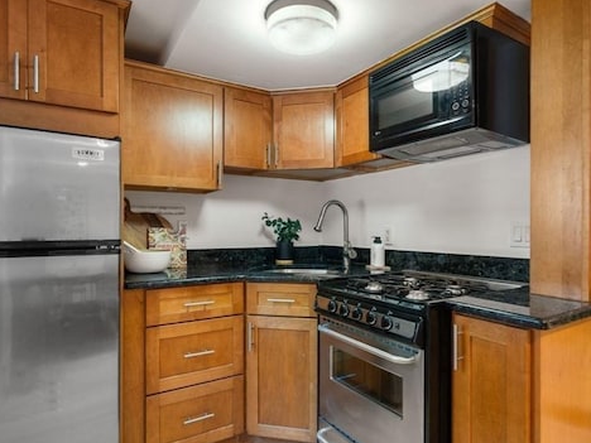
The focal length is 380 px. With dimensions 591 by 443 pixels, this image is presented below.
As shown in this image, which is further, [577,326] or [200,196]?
[200,196]

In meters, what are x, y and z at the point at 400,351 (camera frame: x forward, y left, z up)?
(1.44, -0.40, -0.49)

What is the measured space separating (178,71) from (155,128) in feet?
1.22

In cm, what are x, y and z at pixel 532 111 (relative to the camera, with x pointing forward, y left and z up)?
(152, -95, 44)

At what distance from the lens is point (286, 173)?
277cm

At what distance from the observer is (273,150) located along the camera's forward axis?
8.44ft

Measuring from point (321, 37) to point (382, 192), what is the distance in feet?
4.16

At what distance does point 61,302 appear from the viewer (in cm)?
154

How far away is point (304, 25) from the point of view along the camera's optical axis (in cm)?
156

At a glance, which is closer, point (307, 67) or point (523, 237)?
point (523, 237)

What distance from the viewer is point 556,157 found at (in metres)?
1.44

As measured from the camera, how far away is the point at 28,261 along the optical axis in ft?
4.89

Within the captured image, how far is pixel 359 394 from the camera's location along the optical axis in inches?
65.6

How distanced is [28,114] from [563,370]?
7.25 feet

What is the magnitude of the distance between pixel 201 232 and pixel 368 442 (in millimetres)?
1673

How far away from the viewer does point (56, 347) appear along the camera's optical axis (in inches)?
60.4

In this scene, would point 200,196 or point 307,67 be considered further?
point 200,196

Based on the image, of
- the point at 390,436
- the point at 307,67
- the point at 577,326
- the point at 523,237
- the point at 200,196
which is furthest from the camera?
the point at 200,196

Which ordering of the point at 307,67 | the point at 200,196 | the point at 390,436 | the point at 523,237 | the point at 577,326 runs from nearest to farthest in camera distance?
the point at 577,326
the point at 390,436
the point at 523,237
the point at 307,67
the point at 200,196

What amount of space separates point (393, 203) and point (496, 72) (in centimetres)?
111

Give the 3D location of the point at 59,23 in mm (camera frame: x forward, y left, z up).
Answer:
(1674, 993, 838)

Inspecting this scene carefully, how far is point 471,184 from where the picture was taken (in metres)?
2.08

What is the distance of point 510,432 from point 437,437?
0.91 feet
